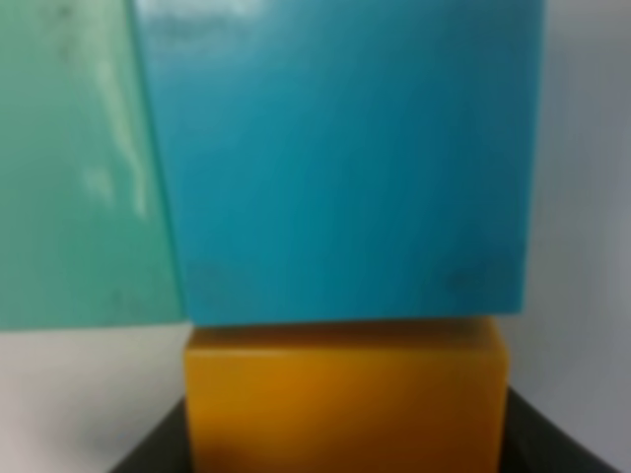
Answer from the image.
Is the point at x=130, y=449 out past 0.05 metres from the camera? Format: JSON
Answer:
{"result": true}
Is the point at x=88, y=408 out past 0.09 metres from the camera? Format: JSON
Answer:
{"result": true}
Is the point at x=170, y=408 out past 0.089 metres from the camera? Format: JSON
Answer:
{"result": true}
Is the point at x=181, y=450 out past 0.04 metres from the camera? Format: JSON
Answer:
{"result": true}
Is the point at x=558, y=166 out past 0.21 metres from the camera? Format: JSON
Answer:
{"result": false}
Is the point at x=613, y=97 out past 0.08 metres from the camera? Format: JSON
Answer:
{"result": true}
